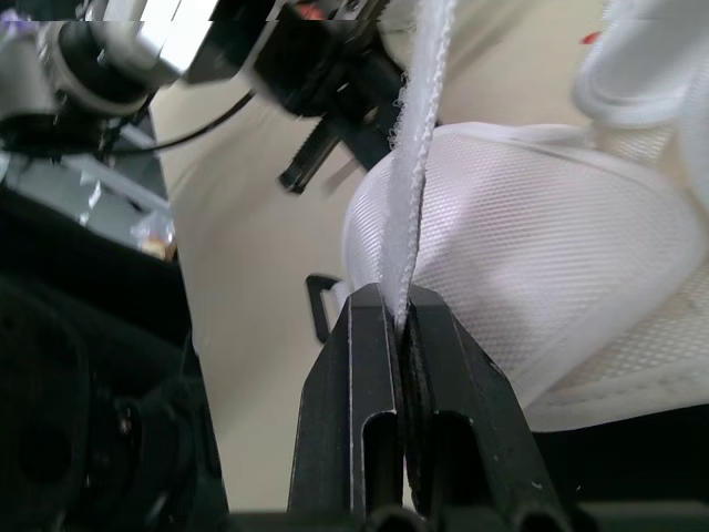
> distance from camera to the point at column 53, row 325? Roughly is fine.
Roughly 245 mm.
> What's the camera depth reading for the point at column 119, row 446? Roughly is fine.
248 mm.
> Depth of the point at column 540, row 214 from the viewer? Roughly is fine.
Roughly 112 mm.
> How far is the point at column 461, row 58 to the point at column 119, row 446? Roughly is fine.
About 293 mm, straight-line.
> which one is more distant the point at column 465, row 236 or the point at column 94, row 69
the point at column 94, row 69
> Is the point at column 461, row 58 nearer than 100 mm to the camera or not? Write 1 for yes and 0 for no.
0
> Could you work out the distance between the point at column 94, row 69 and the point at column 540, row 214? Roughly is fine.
I'd say 261 mm.
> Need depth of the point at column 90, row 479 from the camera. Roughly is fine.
Estimated at 220 mm.
